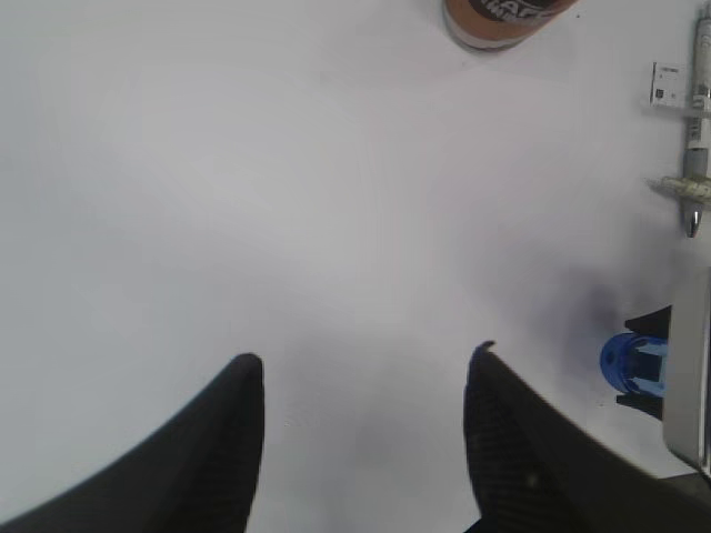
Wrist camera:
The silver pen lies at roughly 0.34 m from the camera.
